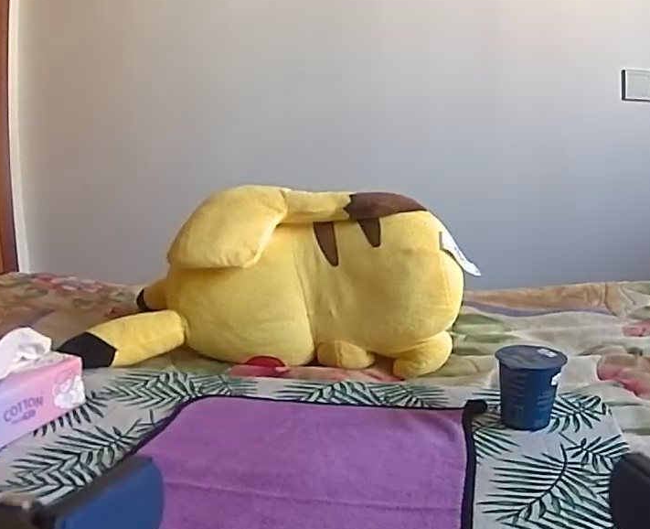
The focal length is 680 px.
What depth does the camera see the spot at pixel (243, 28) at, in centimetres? 180.9 centimetres.
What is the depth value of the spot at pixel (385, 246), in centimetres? 81.3 centimetres.
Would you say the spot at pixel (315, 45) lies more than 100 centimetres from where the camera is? Yes.
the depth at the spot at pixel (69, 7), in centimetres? 190.2 centimetres.
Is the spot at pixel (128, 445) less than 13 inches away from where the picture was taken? No.
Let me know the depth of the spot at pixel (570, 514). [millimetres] 443 millimetres.
